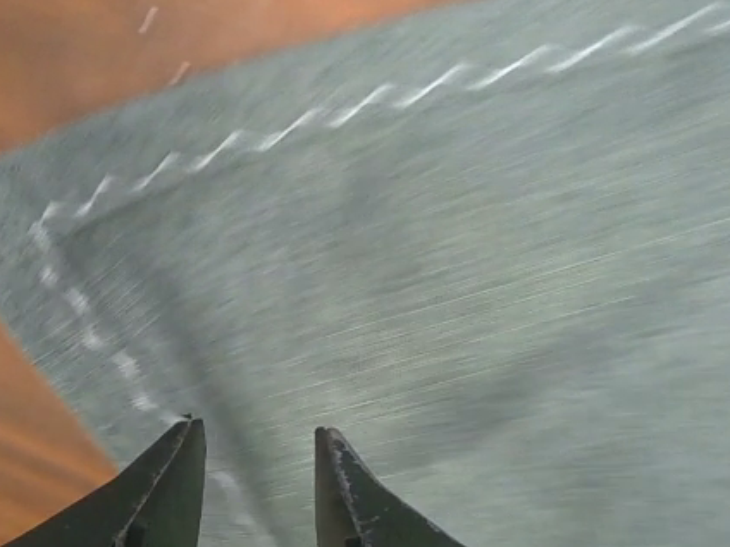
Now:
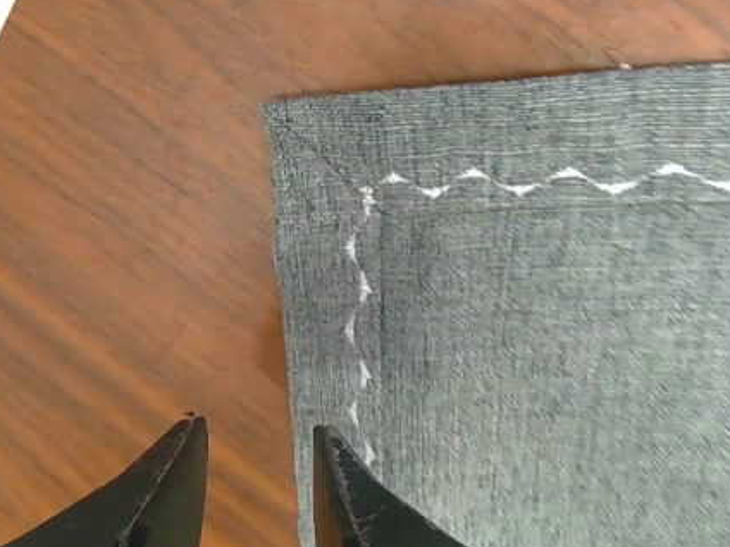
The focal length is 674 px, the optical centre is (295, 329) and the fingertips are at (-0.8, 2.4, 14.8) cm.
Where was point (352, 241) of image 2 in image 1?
[47, 268]
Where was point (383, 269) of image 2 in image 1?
[84, 277]
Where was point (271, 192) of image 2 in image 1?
out of view
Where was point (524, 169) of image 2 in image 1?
[136, 169]
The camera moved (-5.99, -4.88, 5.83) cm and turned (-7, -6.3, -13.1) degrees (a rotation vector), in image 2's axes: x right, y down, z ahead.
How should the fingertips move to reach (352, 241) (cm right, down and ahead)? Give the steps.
Match in image 1: (47, 268)
Lens distortion: small
With the camera's turn undone = (47, 268) rotated by (7, 6.3, 13.1) degrees = (152, 141)
Shift in x = 152 − 352 = -200 px
Pixels from centre = 152 − 295 = -143 px
Depth = (focal length × move right − pixels from centre × move ahead) / shift = (674 × (-5.99) − (-143) × 5.83) / (-200) = (-4037.26 − (-833.69)) / (-200) = -3203.57 / (-200) = 16.0 cm
Right of the camera = (x − centre x) × depth / focal length = (352 − 295) × 16.0 / 674 = 1.4 cm
Down from the camera = (y − centre y) × depth / focal length = (241 − 329) × 16.0 / 674 = -2.1 cm
Offset = (right, down, depth) − fingertips = (1.4, -2.1, 16.0) − (-0.8, 2.4, 14.8) = (2.2, -4.5, 1.2) cm
Would the fingertips close on that exact spot? no
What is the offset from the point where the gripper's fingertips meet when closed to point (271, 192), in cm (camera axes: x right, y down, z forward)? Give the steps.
Match in image 1: out of view, so can't triangulate
Depth ≈ 15.8 cm
Right of the camera = (x − centre x) × depth / focal length = (271 − 295) × 15.8 / 674 = -0.6 cm
Down from the camera = (y − centre y) × depth / focal length = (192 − 329) × 15.8 / 674 = -3.2 cm
Offset = (right, down, depth) − fingertips = (-0.6, -3.2, 15.8) − (-0.8, 2.4, 14.8) = (0.2, -5.6, 1.0) cm
Would the fingertips close on that exact spot? no
